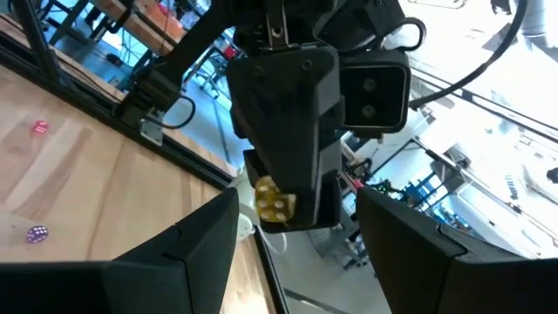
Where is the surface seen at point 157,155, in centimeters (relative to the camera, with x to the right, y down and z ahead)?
(-26.5, 0.0, 62.5)

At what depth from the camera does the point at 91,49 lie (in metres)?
2.503

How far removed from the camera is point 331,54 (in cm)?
14.0

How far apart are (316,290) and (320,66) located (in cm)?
291.5

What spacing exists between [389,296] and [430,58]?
4924 mm

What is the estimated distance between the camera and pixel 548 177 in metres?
3.608

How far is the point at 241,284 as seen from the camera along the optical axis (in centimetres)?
52.1

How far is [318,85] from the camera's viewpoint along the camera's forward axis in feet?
0.448

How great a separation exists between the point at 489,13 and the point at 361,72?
442.6 centimetres

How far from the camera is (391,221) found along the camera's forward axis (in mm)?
81

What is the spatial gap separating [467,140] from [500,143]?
15.56 inches

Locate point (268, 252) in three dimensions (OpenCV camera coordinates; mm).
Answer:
(-20, 220, 646)

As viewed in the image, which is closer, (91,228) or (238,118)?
(238,118)

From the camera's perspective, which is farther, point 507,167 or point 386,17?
point 507,167

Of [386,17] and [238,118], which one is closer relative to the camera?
[238,118]

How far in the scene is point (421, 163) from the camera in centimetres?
427.1

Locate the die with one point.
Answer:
(274, 203)

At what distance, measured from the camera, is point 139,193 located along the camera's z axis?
1.610ft
